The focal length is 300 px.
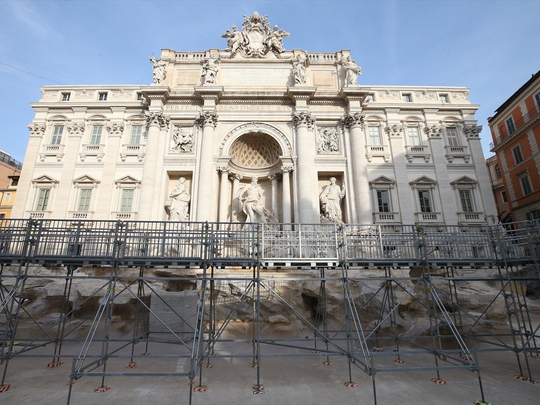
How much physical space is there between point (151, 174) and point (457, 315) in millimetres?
21451

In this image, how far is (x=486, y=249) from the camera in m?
12.9

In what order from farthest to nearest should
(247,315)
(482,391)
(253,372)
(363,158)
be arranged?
(363,158) > (247,315) > (253,372) > (482,391)

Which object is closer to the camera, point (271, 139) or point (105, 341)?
point (105, 341)

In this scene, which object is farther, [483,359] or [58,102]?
[58,102]

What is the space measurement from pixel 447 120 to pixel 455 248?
18781 millimetres

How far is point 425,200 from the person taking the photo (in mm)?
24674

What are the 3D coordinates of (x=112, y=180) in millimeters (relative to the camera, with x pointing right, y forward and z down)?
(-12637, 23594, -1773)

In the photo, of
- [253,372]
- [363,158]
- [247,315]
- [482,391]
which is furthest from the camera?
[363,158]

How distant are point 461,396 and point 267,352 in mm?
7332

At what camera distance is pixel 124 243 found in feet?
32.9

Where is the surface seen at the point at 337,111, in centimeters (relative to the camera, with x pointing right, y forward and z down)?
(564, 2563, -767)

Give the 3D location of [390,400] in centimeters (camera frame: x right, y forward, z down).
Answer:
(351, 895, 579)

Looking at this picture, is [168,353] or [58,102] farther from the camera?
[58,102]

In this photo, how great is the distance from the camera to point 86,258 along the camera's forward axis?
9.85 metres

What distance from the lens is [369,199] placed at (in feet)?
75.5

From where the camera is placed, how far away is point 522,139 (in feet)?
101

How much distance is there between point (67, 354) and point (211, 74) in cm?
2132

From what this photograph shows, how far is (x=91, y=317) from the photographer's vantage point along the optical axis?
16.5 metres

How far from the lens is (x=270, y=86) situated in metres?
25.8

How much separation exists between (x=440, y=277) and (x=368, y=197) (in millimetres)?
13315

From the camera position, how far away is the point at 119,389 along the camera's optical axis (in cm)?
932

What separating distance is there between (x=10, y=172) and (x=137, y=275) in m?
39.6
